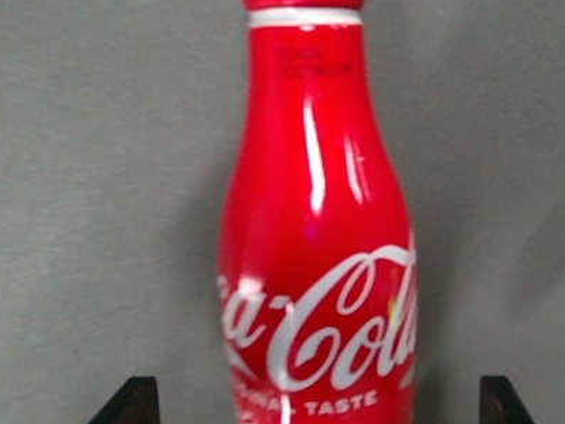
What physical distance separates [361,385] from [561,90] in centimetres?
10.5

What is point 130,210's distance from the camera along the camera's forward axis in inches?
6.42

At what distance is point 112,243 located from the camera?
0.544 feet

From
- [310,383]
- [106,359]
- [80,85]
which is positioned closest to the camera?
[310,383]

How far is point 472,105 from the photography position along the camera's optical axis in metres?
0.154

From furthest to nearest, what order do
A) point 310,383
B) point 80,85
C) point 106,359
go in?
point 106,359
point 80,85
point 310,383

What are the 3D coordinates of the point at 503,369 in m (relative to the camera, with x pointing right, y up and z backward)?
(0.074, -0.053, -0.176)

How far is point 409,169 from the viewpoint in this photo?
0.159 m

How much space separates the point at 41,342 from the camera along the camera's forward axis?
6.86 inches

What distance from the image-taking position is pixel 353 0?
4.55 inches

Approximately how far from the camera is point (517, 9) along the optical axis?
14.7cm

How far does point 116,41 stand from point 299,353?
96mm

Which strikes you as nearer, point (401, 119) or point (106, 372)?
point (401, 119)

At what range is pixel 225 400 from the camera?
179 millimetres

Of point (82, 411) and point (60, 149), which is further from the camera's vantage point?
point (82, 411)

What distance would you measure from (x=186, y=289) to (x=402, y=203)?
0.250 feet

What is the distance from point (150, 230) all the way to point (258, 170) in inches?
2.32

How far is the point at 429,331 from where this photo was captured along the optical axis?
0.172m

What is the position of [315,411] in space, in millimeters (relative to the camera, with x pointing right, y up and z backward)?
(7, -43, -117)

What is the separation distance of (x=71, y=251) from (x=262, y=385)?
0.256 feet

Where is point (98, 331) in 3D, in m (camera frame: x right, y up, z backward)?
(-0.055, -0.036, -0.173)

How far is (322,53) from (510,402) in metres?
0.087
